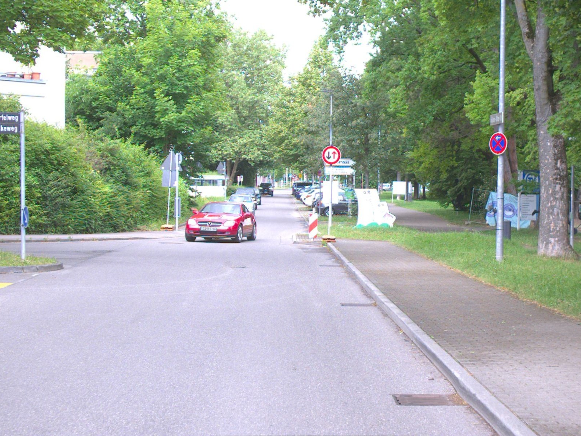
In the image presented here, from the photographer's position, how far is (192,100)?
61351 millimetres

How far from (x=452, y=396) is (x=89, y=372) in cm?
319

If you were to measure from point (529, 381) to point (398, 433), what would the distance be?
1.96m

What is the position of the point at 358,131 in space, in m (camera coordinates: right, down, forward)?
(3.05, -3.86, 55.99)

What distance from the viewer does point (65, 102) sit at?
172ft

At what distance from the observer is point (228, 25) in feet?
222

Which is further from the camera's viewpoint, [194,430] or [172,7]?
[172,7]

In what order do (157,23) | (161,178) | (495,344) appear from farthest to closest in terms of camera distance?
(157,23) > (161,178) > (495,344)

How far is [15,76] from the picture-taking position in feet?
157

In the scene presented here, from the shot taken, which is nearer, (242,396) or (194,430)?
(194,430)

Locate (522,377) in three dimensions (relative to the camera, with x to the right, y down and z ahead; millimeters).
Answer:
(1869, 1272, 9996)

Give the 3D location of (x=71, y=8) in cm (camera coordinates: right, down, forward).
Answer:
(-456, -432, 2591)

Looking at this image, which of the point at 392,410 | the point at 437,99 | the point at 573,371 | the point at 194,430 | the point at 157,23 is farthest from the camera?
the point at 157,23

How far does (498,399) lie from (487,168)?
224ft

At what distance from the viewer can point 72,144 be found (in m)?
39.0

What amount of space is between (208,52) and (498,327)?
47.3 m

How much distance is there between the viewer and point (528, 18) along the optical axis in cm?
2747

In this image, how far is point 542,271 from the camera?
2125cm

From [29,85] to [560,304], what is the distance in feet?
116

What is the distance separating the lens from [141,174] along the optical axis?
145 feet

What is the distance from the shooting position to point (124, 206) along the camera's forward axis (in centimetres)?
4240

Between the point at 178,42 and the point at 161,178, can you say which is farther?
the point at 178,42

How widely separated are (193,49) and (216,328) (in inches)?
1873
